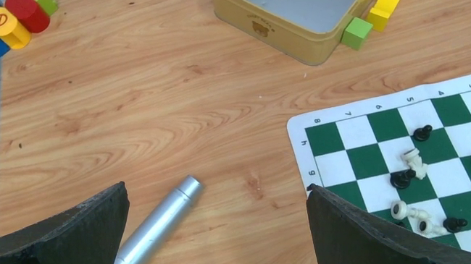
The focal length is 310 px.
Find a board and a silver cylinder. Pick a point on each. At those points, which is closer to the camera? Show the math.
Board: at (351, 139), depth ≈ 36.1 cm
Silver cylinder: at (147, 239), depth ≈ 32.5 cm
Comparison: 32.5 < 36.1
Closer to the camera: silver cylinder
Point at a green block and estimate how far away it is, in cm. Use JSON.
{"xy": [358, 29], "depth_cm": 38.4}
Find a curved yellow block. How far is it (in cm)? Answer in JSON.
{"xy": [2, 22], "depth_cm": 45.7}
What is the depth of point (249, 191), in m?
0.358
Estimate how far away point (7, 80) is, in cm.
46.2
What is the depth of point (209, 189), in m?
0.365
